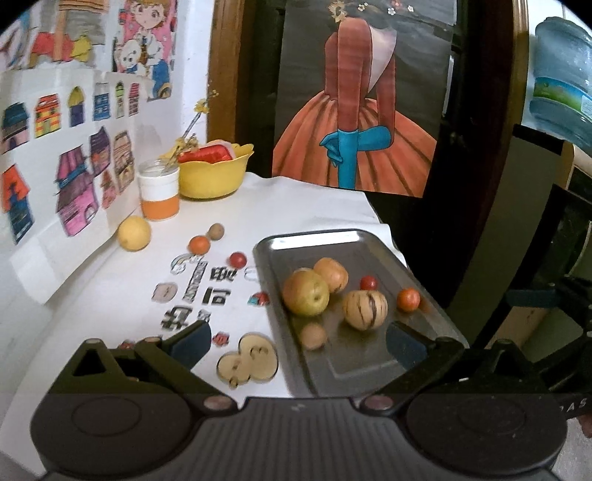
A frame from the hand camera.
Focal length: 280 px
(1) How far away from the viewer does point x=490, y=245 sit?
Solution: It's 77.2 cm away.
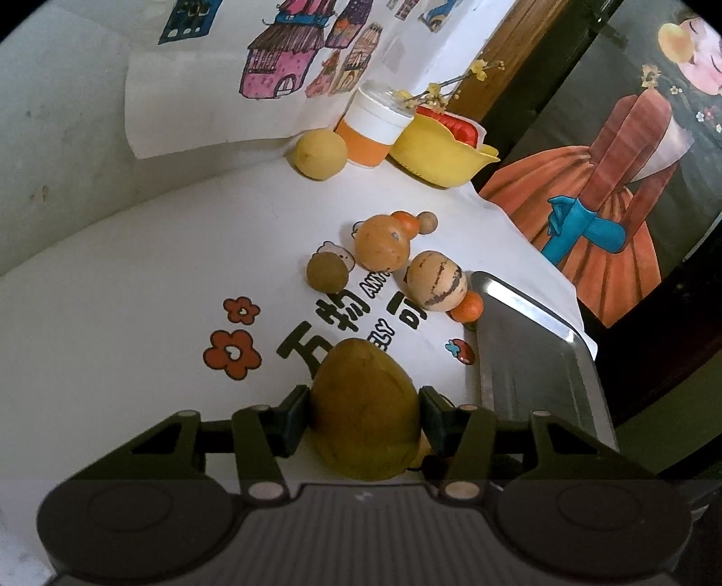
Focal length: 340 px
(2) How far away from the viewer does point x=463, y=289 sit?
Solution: It's 26.1 cm away.
